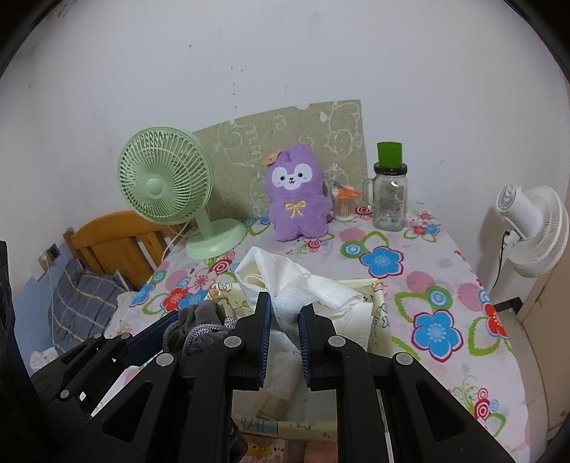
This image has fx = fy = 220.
In terms of depth, which comes first from the camera: the point at (x=201, y=119) or the point at (x=136, y=235)? the point at (x=201, y=119)
Do you think the point at (x=226, y=358) or the point at (x=204, y=168) is closer to the camera? the point at (x=226, y=358)
how far away is the point at (x=284, y=197) from the camera in this shot 458 mm
So how far away from us is the point at (x=362, y=158) in this picture? 494 mm
Straight-line distance, the point at (x=136, y=235) to the point at (x=284, y=197)? 629 mm
